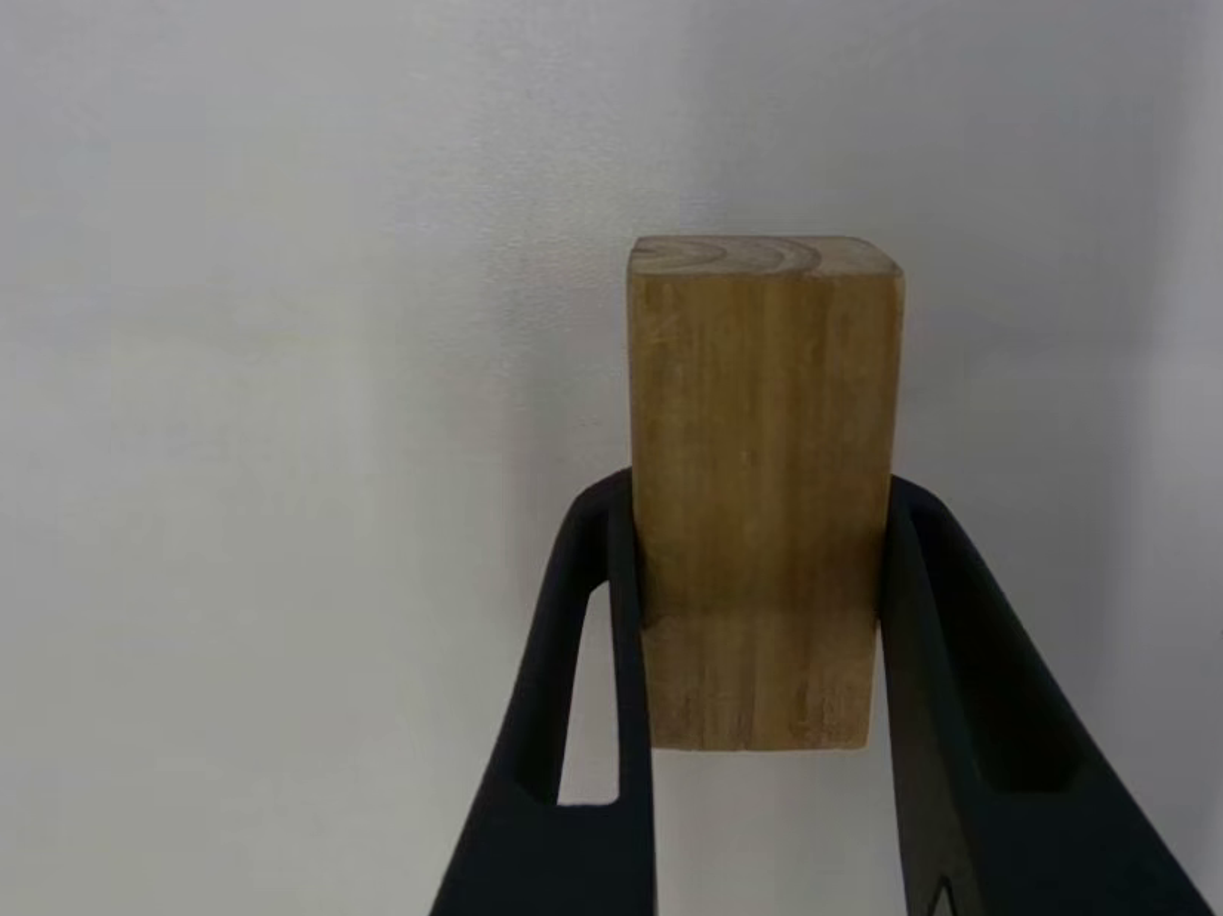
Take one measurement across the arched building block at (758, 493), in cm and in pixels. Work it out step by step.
Physical size ≈ 2.9 cm
Endpoints: (632, 493), (889, 493)
Size in the image = 889 − 632 = 257 px
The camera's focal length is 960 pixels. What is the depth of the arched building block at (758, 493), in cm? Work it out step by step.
Distance from the camera = focal length × physical size ÷ size in the image = 960 × 2.9 ÷ 257 = 10.8 cm
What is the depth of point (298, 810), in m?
0.157
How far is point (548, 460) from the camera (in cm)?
13.5
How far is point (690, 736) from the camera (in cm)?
11.8
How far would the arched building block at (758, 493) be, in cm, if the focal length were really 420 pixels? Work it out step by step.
Distance from the camera = focal length × physical size ÷ size in the image = 420 × 2.9 ÷ 257 = 4.7 cm
